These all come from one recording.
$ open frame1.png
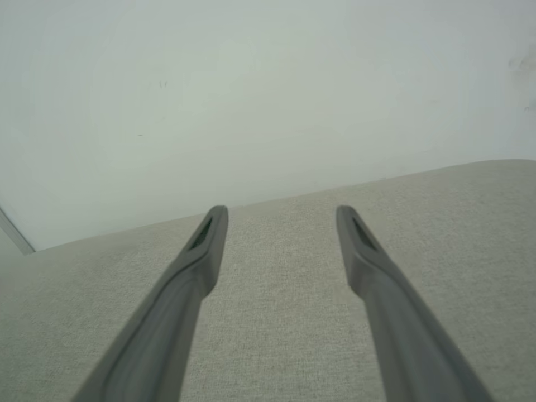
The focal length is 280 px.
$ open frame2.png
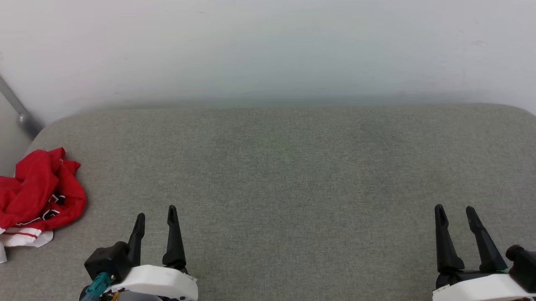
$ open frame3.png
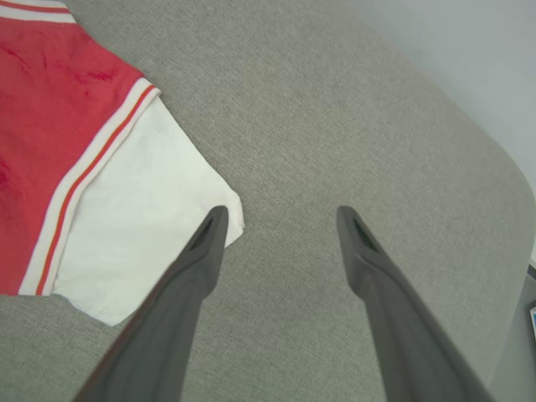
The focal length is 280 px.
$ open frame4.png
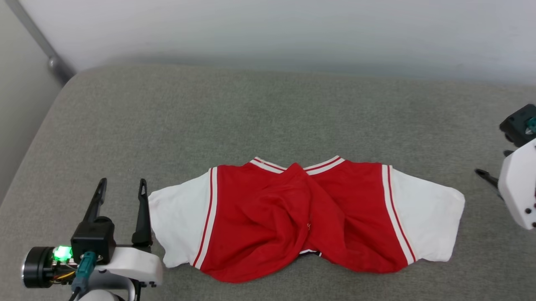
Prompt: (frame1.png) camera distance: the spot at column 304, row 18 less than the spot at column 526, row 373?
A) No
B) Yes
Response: A) No

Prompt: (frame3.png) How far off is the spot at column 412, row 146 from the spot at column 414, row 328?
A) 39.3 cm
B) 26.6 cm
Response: B) 26.6 cm

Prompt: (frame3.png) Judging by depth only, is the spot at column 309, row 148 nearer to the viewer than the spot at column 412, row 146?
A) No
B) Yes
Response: B) Yes

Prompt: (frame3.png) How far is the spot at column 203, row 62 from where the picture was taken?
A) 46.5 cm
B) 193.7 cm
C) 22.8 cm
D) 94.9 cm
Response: C) 22.8 cm

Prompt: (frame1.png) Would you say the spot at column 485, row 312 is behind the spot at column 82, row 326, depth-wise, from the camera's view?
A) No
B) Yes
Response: A) No

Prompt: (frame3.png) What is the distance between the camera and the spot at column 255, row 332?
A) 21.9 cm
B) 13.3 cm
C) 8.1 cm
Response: A) 21.9 cm

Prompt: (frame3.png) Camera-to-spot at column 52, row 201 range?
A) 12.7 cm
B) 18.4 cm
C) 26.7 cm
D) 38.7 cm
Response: B) 18.4 cm

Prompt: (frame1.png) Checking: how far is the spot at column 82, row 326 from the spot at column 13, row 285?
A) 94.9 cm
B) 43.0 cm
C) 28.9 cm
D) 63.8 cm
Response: C) 28.9 cm

